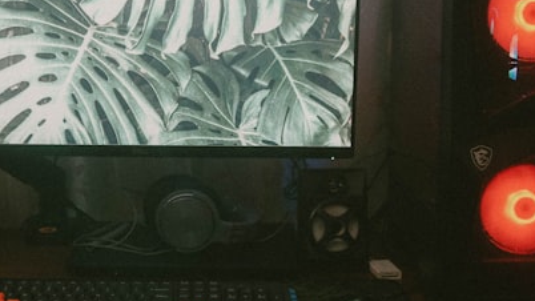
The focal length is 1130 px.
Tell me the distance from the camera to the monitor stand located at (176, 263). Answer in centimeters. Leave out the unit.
141

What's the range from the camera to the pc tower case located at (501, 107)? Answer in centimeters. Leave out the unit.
124

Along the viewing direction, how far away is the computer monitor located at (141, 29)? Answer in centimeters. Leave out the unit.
142

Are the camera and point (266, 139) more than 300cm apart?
no

